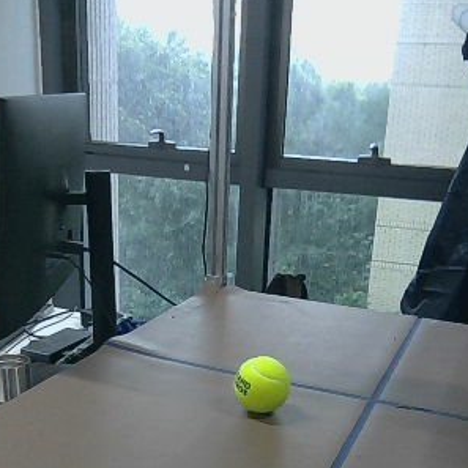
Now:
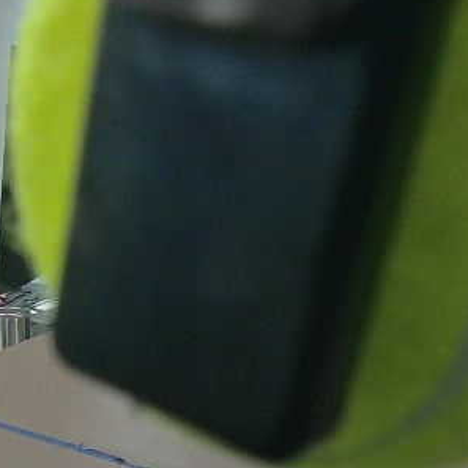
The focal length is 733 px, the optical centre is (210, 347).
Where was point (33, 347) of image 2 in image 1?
[36, 401]
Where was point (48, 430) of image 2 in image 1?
out of view
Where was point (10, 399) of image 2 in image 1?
[16, 466]
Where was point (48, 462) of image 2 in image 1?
out of view
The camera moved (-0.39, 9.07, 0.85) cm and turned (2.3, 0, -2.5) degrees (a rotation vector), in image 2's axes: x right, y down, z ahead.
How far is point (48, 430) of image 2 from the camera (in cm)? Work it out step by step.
In image 1: out of view, so can't triangulate
Depth ≈ 66.8 cm
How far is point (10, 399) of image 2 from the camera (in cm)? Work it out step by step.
In image 1: (16, 466)
Lens distortion: small
Without the rotation = (16, 466) rotated by (-2.3, 0, 2.5) degrees = (9, 488)
Shift in y = 488 - 399 = 89 px
Pixels from centre = 488 - 347 = 141 px
Depth = (focal length · move down - pixels from centre · move ahead) / shift = (733 · 9.07 - 141 · 0.85) / 89 = (6648.31 - 119.85) / 89 = 6528.46 / 89 = 73.4 cm
